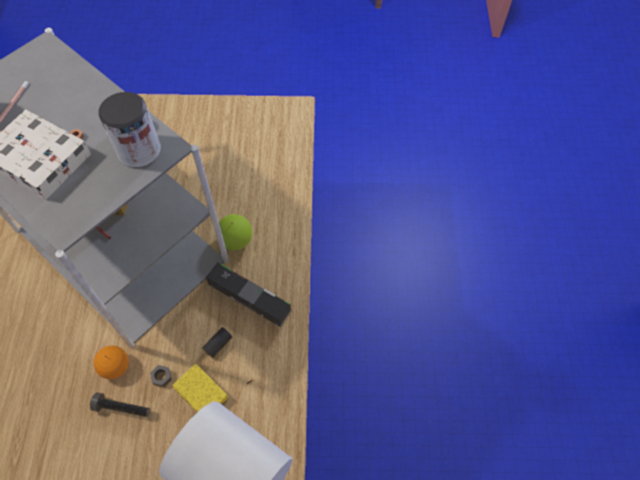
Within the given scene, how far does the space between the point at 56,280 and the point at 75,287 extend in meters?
0.054

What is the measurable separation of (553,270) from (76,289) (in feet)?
5.027

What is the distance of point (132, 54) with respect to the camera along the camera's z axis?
8.502ft

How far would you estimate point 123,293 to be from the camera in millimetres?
1373

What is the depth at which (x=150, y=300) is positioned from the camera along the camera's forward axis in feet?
4.477

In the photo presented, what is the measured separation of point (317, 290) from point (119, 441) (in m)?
0.953

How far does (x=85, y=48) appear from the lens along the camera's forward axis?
2.607 meters

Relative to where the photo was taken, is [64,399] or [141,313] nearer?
[64,399]

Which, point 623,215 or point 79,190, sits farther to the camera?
point 623,215

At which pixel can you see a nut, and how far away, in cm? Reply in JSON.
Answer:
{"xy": [157, 372], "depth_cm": 128.2}

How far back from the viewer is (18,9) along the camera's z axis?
107.23 inches

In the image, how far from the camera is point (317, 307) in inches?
79.85

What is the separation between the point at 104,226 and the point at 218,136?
0.484 metres

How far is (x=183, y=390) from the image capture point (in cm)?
124.6

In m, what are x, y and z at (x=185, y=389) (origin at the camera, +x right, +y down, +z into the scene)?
(-0.275, 0.305, 1.247)

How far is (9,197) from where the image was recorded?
3.281 feet

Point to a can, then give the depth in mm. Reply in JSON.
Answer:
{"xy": [130, 129], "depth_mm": 945}

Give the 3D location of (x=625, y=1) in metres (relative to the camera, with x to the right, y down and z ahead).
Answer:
(1.384, -1.080, 2.768)

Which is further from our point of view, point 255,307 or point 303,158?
point 303,158
